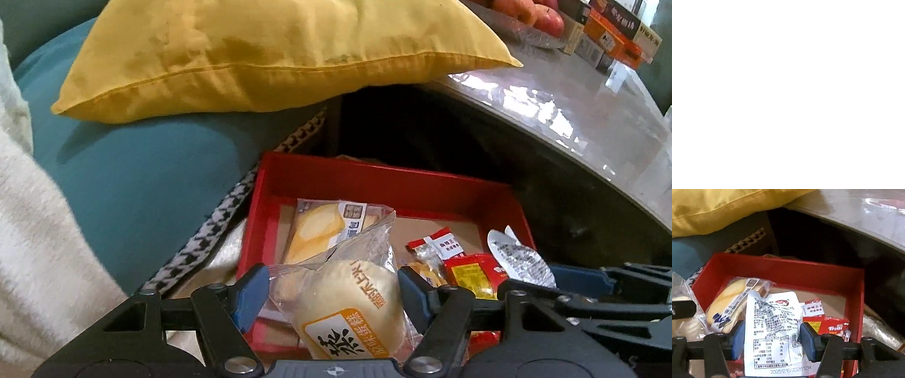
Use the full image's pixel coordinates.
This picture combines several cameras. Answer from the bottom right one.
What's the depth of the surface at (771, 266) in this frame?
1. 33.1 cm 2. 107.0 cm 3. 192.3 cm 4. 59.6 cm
1.

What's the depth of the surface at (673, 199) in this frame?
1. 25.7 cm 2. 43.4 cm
1.

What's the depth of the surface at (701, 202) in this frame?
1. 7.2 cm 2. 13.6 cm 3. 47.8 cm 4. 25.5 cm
4.

